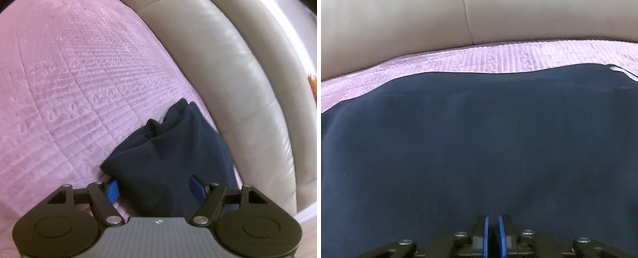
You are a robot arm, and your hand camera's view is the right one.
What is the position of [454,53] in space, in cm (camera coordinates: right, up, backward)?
(-5.9, 17.8, -58.1)

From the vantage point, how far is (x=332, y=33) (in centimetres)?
56.4

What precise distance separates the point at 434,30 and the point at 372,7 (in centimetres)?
17.1

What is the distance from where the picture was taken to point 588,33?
51.0 centimetres

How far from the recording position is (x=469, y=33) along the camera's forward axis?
0.55 meters

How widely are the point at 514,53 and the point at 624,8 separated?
0.915 ft

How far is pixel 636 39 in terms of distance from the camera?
495 millimetres

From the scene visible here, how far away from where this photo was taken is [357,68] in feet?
2.02

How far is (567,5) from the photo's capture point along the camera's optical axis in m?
0.48

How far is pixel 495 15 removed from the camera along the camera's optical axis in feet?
1.70

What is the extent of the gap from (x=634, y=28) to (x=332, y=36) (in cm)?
74.6

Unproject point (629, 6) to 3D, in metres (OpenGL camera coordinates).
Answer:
(0.327, 0.290, -0.456)

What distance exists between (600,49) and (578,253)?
1.751 feet

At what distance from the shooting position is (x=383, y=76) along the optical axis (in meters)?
0.58

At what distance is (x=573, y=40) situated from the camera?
21.09 inches

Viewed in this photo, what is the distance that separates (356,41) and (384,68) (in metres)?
0.10

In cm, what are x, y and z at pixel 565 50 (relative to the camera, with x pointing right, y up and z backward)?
(18.1, 17.4, -51.3)
